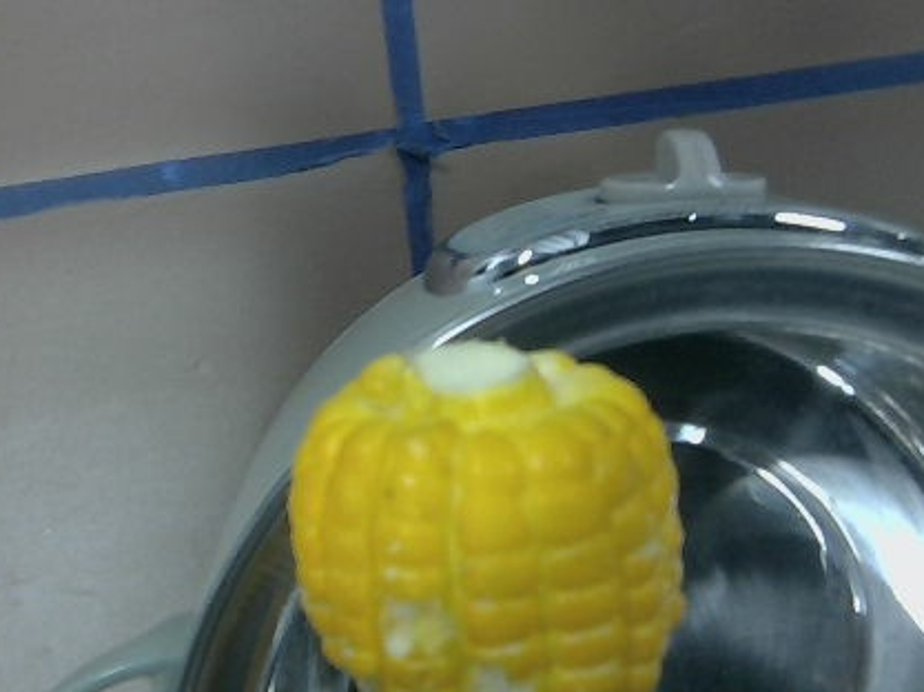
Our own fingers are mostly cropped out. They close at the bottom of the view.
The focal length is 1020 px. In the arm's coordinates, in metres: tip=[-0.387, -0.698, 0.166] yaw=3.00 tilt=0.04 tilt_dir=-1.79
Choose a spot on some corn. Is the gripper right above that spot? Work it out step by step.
Corn: at (481, 500)
Going straight down, the gripper lands at: (440, 453)
Error right in the picture ~ -0.004 m
Error up in the picture ~ 0.040 m (as if seen from straight overhead; perspective puts the point's pixel below the landing spot)
Picture right, in the arm's axes = (cos(yaw), sin(yaw)) = (cos(3.00), sin(3.00)) = (-0.990, 0.141)
Picture up, in the arm's axes = (-sin(yaw), cos(yaw)) = (-0.141, -0.990)
Move = error right * picture right + error up * picture up = -0.004 * (-0.990, 0.141) + 0.040 * (-0.141, -0.990) = (-0.002, -0.040) m
New position = tip + move = (-0.387, -0.698) + (-0.002, -0.040) = (-0.389, -0.738) m
Length of the move = sqrt((-0.002)**2 + (-0.040)**2) = 0.040 m
Lined up (within 0.02 m)? 0.040 >= 0.02, so no
